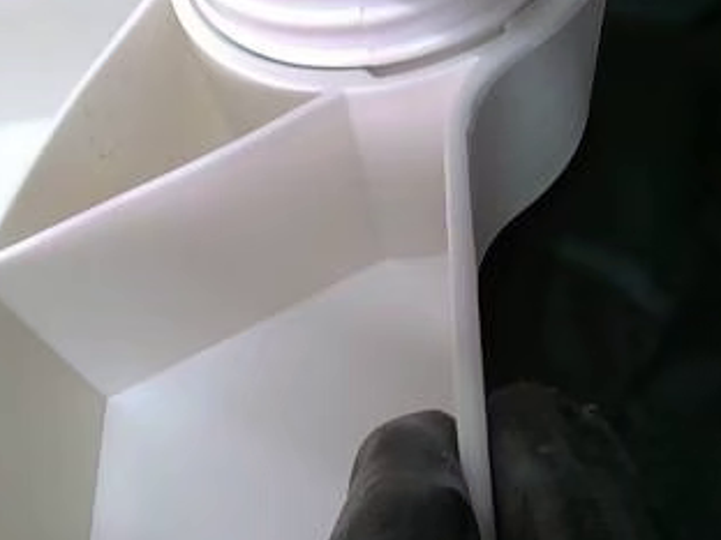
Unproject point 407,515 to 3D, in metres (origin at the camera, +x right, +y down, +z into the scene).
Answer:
(0.004, 0.018, 0.068)

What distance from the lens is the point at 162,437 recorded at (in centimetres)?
13.7

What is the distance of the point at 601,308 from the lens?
0.500 ft

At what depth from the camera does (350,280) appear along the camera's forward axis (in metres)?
0.143

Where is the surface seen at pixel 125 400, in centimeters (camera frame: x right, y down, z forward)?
(-3.5, 2.0, 14.1)

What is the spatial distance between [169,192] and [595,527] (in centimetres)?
7.6

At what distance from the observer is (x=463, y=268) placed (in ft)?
0.340

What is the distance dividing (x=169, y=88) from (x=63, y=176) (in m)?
0.022

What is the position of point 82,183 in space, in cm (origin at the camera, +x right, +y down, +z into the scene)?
(-4.1, -1.3, 14.2)

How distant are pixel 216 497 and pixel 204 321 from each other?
0.026 metres

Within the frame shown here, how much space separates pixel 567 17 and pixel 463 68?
0.049 feet

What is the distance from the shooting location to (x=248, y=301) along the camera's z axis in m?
0.140

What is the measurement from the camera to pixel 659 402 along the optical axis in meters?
0.140

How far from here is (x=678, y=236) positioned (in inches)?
6.18

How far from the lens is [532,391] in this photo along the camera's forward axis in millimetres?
89

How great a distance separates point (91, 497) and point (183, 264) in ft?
0.121

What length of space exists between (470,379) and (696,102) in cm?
10.7

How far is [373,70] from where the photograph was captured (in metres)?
0.118
